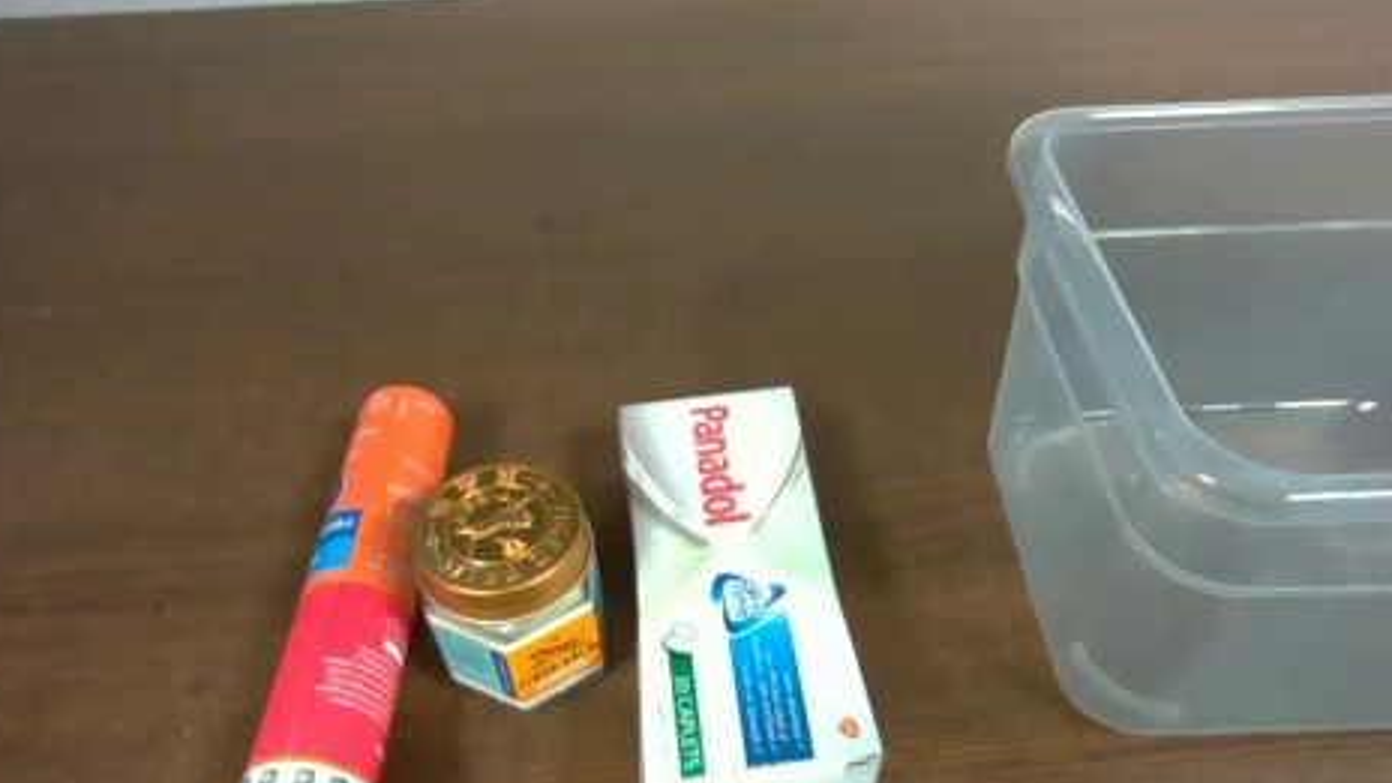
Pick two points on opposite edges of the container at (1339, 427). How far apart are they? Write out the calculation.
True size ~ 15.5 cm
Edge pixels: (1336, 100), (1336, 727)
Size in pixels = 727 - 100 = 627 px
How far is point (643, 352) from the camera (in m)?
0.340
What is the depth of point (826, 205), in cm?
39.9
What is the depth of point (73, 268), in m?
0.378
